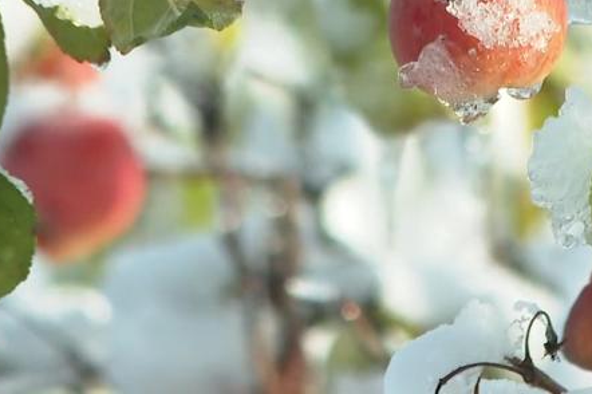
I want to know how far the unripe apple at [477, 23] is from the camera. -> 20.4 inches
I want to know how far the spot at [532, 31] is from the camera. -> 20.6 inches
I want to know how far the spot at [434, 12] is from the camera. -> 20.6 inches
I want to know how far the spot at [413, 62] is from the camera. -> 20.7 inches
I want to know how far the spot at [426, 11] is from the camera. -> 20.7 inches
